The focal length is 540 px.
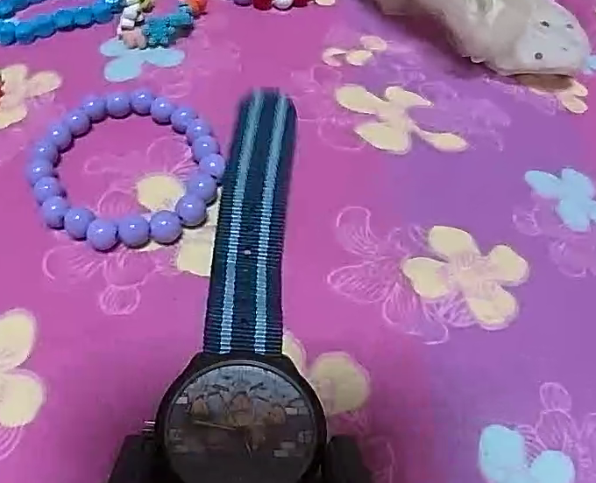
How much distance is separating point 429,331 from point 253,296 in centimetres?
5.2

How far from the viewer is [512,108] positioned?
227 millimetres

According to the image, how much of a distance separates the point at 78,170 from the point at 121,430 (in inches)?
3.55

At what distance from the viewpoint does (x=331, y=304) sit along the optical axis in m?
0.15

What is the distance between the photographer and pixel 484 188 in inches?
7.56

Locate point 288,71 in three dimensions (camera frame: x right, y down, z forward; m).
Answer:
(-0.002, -0.070, 0.215)

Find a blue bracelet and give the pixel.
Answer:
[47,6]

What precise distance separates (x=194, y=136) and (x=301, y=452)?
11.4 centimetres

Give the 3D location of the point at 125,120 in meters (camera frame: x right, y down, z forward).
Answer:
(-0.061, -0.045, 0.185)

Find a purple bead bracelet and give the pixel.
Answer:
[128, 167]

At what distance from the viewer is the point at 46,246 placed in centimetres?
14.9

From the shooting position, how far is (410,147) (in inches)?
7.79

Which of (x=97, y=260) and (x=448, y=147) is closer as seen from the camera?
(x=97, y=260)

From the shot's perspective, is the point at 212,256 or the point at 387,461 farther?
the point at 212,256

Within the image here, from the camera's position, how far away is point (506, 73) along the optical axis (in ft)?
0.78

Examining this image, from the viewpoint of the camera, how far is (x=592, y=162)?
218 millimetres

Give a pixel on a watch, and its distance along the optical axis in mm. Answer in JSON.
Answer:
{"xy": [242, 425], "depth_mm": 106}

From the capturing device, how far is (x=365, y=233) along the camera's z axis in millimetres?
170

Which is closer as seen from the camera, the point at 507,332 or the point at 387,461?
the point at 387,461

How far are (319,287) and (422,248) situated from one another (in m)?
0.04
